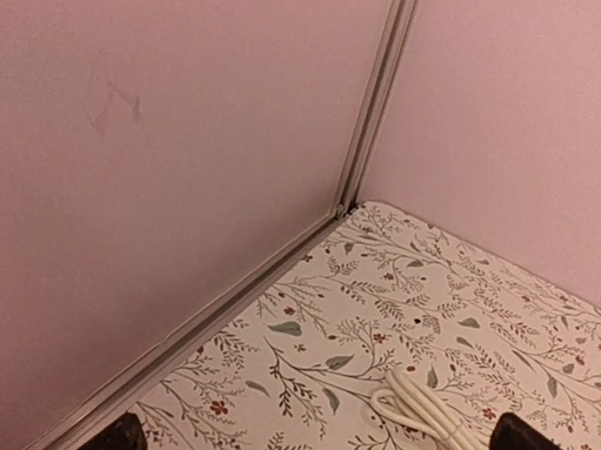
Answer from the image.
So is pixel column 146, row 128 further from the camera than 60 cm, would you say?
no
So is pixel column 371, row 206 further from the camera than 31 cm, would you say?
yes
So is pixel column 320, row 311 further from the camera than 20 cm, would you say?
yes
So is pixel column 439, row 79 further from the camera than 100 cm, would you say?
no
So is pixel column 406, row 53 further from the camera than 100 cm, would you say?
no
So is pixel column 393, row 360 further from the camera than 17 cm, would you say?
yes
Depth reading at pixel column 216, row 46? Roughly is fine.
28 cm
